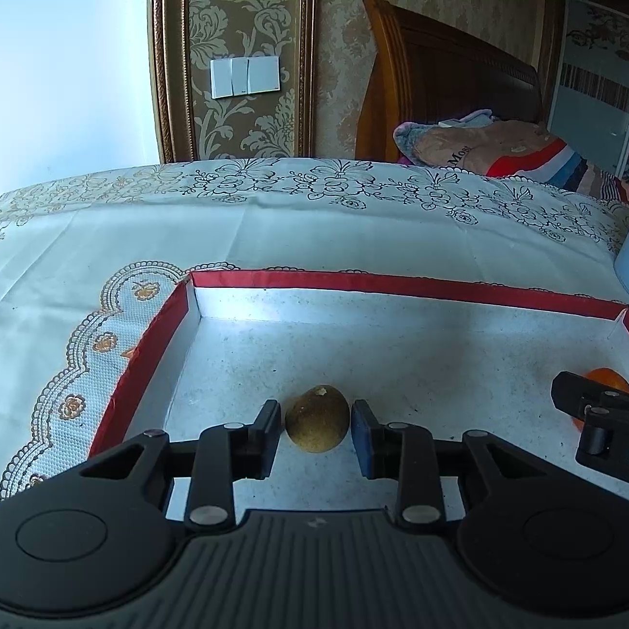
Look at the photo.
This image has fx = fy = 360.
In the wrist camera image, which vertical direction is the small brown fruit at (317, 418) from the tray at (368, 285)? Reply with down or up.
Down.

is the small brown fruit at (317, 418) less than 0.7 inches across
No.

